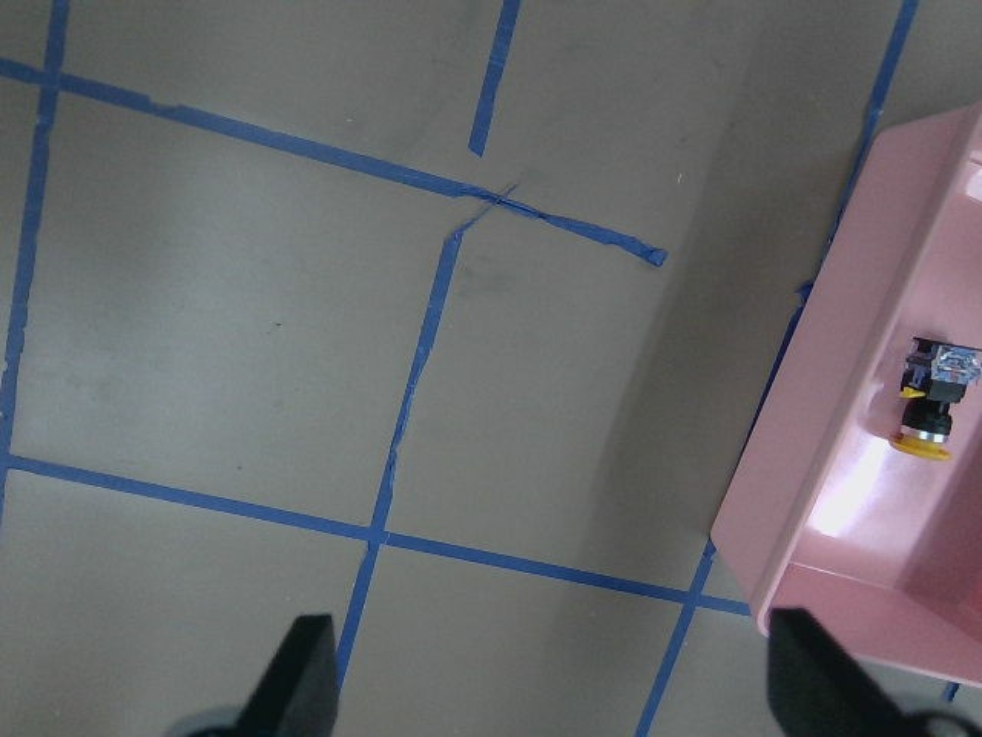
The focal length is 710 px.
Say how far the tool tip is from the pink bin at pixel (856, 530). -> 44.0 cm
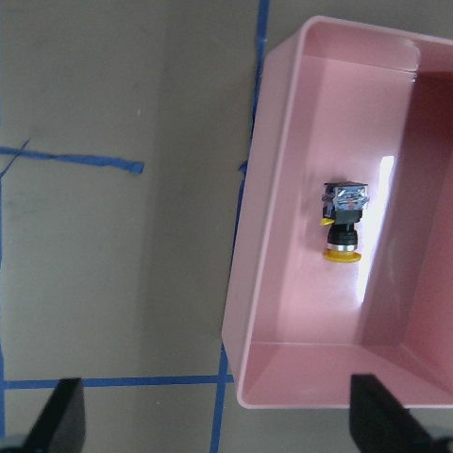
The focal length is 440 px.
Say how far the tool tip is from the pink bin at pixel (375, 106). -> 37.1 cm
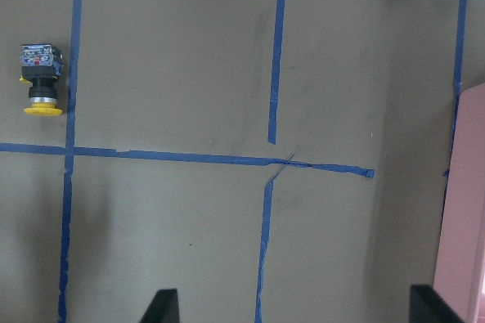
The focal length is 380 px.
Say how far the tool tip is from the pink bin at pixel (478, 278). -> 34.1 cm
